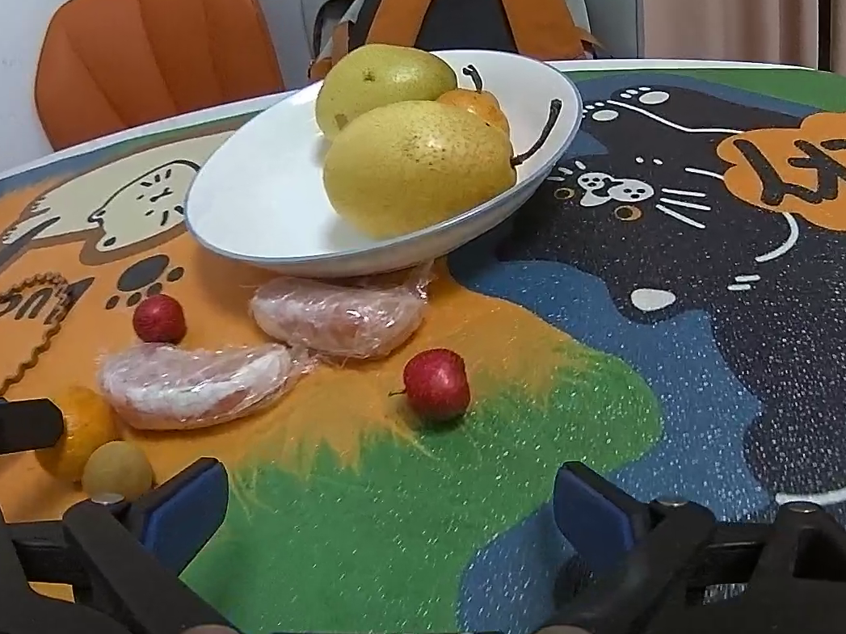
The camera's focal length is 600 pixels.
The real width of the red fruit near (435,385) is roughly 2.1 cm.
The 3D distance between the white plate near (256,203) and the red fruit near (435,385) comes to 17.7 cm.
